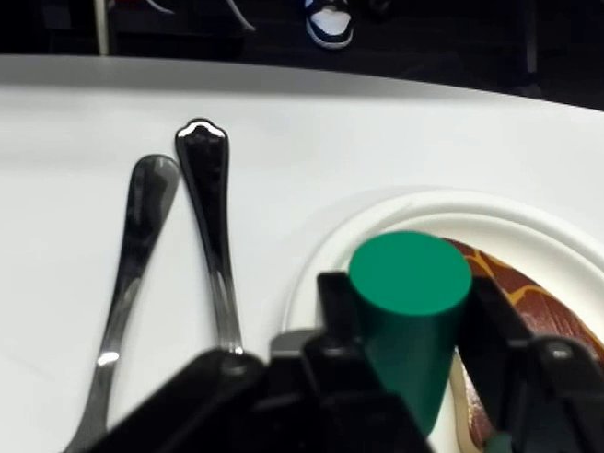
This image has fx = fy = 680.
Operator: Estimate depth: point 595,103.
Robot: 164 centimeters from the camera.
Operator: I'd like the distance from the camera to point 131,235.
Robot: Close to 24 centimeters.
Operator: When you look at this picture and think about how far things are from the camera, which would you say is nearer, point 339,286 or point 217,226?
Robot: Point 339,286 is nearer the lens.
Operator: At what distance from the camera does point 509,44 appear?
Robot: Maybe 170 centimeters.
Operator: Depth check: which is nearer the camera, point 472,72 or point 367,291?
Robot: Point 367,291 is closest.
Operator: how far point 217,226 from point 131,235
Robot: It comes to 3 centimeters.
